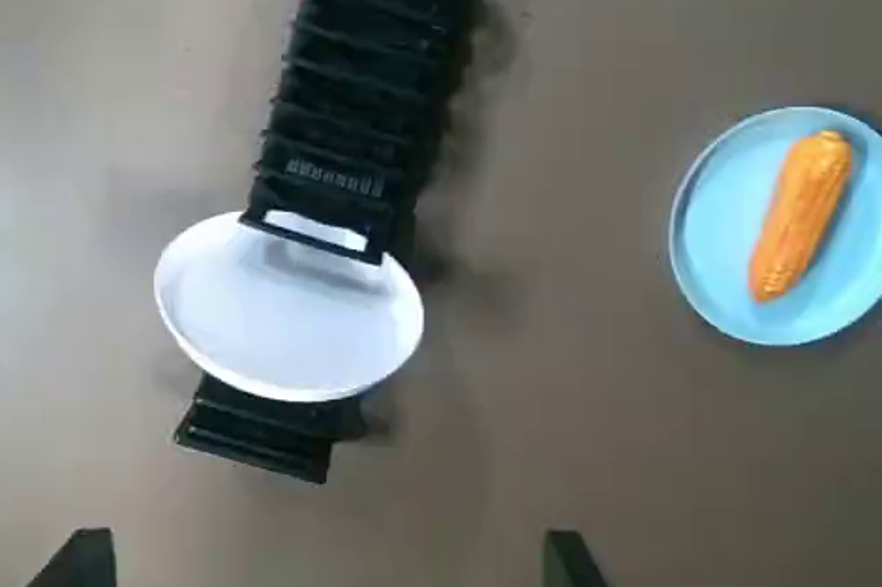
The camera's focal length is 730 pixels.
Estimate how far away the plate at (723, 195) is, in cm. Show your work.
Actual span ~ 18.5 cm
Edge pixels: (790, 107), (790, 344)
Apparent span = 344 - 107 = 237 px
Depth = focal length * actual span / apparent span = 730 * 18.5 / 237 = 57.0 cm
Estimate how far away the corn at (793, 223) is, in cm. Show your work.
Actual span ~ 13.5 cm
Edge pixels: (762, 301), (833, 129)
Apparent span = sqrt((833 - 762)**2 + (301 - 129)**2) = 186 px
Depth = focal length * actual span / apparent span = 730 * 13.5 / 186 = 53.0 cm
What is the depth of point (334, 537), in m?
0.638
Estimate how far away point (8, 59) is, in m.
0.562
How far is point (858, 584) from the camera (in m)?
0.634
